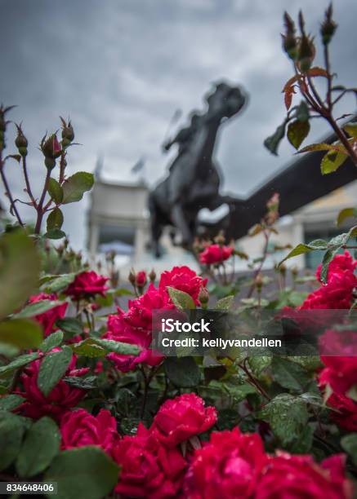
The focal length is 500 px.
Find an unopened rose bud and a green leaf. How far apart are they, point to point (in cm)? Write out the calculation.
Unopened rose bud: pixel (327, 26), depth ≈ 39.0 cm
Green leaf: pixel (38, 448), depth ≈ 36.1 cm
Gap in the image plane ≈ 38.6 cm
Depth gap = 39.0 - 36.1 = 2.9 cm
Distance = √(gap in the image plane² + depth gap²) = √(38.6² + 2.9²) = 38.7 cm
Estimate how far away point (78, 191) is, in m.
0.481
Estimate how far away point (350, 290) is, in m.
0.520
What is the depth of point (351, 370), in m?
0.343
